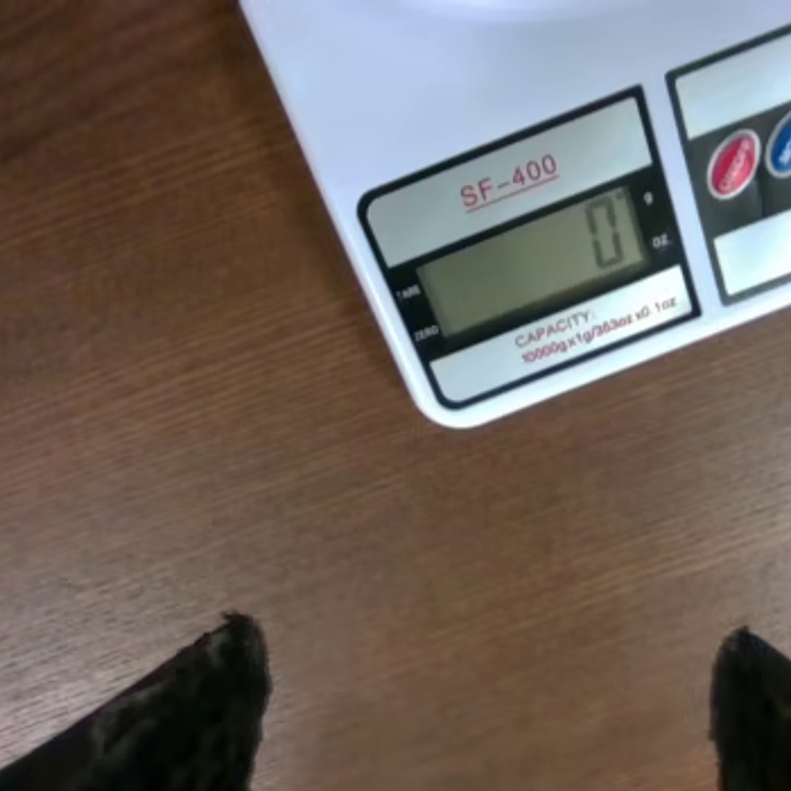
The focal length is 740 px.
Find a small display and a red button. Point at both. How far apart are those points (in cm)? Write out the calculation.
Small display: pixel (579, 247), depth ~ 17.0 cm
Red button: pixel (735, 157), depth ~ 16.7 cm
Gap across the image ~ 4.1 cm
Depth gap = 17.0 - 16.7 = 0.3 cm
Total distance = sqrt(gap across the image**2 + depth gap**2) = sqrt(4.1**2 + 0.3**2) = 4.1 cm
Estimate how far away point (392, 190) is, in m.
0.162
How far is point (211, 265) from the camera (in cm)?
18.3
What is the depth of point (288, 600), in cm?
20.9
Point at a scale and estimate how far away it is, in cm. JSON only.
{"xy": [615, 170], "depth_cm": 16.5}
